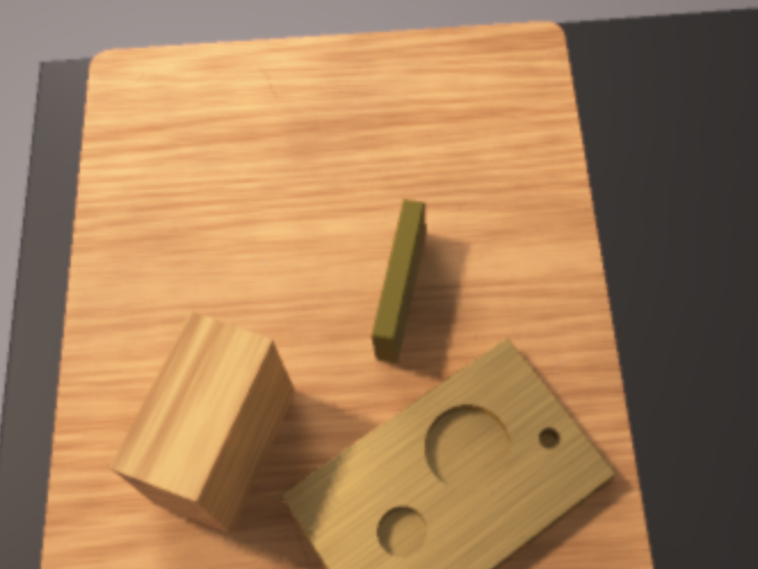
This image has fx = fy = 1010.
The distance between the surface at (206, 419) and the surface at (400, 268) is 4 in.
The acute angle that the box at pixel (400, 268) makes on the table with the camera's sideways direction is 78 deg.
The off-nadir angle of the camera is 24 deg.
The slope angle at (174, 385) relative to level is 0 deg.
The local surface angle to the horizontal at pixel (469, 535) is 0 deg.
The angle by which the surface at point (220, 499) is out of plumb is 0 deg.
